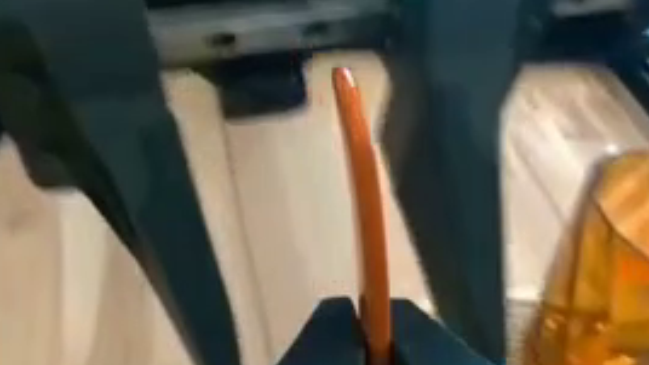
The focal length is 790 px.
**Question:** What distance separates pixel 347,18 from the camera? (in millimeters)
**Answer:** approximately 176 millimeters

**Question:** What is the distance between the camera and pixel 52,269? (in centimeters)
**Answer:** approximately 40 centimeters

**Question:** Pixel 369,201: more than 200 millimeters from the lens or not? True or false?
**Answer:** false

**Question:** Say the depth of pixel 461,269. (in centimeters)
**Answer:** approximately 14 centimeters

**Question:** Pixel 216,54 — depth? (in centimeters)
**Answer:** approximately 17 centimeters

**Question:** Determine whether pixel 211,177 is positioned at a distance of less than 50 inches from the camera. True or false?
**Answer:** true

